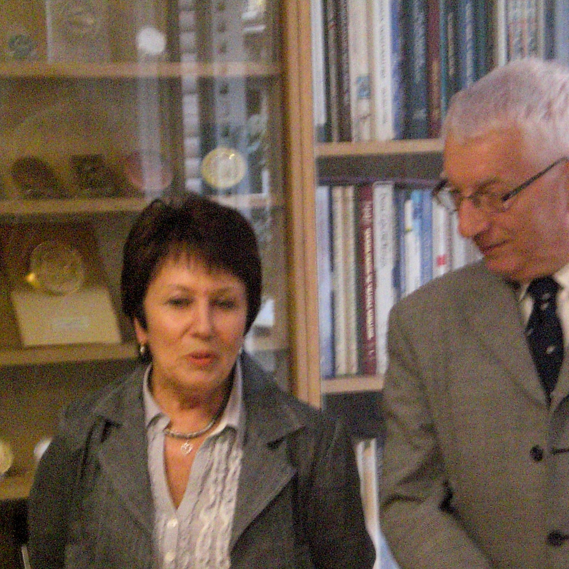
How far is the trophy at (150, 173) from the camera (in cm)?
462.7
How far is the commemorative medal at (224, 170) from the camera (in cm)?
467.4
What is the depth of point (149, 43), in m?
4.606
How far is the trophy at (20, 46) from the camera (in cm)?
451.9
